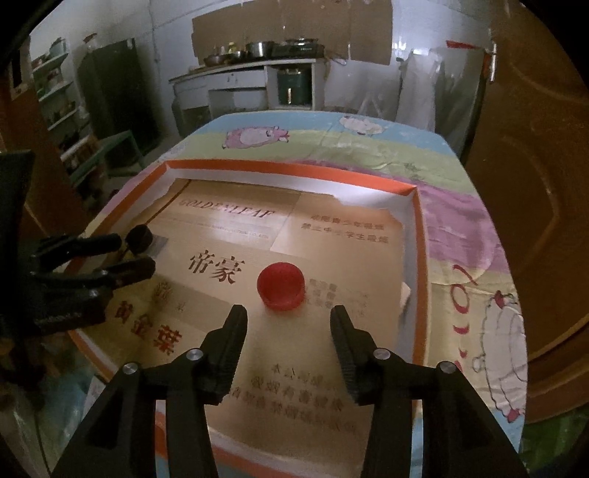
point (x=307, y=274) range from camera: 16.3 cm.
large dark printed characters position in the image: (x=216, y=267)
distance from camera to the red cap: 14.4 cm.
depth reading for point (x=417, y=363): 9.5 cm.
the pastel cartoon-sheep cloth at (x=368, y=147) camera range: 30.4 cm.
